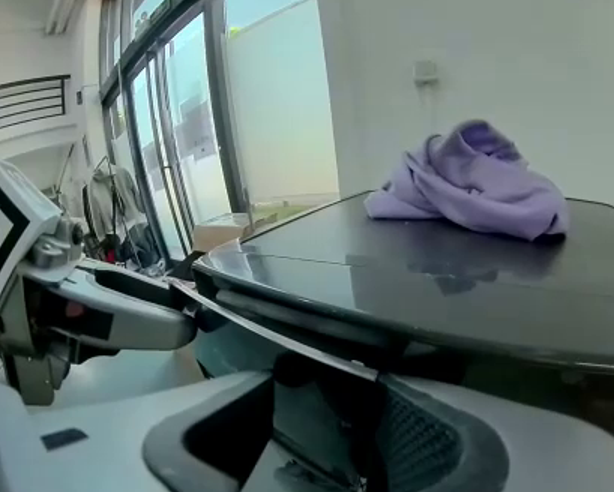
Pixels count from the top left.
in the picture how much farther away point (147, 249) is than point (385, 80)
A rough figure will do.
174 centimetres
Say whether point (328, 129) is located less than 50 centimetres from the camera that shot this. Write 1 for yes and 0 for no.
0
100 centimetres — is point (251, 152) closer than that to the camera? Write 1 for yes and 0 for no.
0
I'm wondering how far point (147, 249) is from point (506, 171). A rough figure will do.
310 centimetres
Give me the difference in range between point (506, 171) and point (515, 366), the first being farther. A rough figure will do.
11 centimetres
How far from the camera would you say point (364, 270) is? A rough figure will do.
13 centimetres
